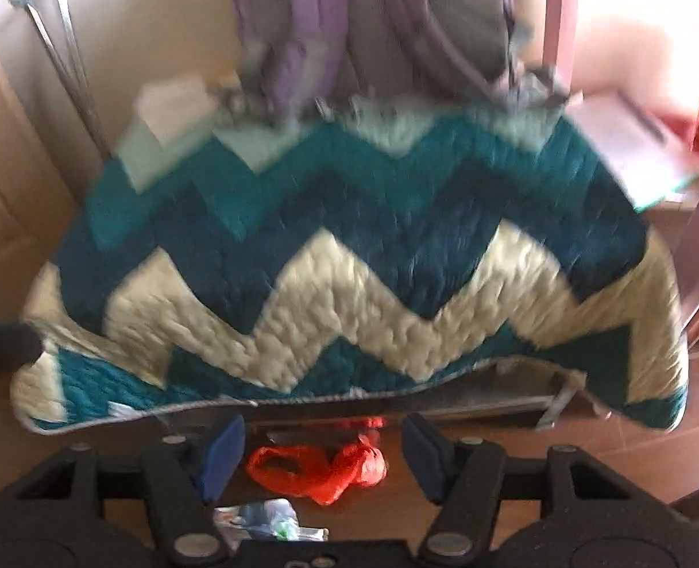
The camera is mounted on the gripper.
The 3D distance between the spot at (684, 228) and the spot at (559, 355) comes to 206 millimeters.
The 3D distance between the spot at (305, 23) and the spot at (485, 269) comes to 338 millimeters.
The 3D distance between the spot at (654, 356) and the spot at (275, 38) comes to 541 millimeters.
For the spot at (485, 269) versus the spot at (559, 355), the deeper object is the spot at (559, 355).
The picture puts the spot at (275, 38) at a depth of 443 millimeters.
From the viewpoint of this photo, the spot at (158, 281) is 336 millimeters away.
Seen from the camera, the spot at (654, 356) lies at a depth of 353 millimeters.
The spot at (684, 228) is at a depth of 352 millimeters.
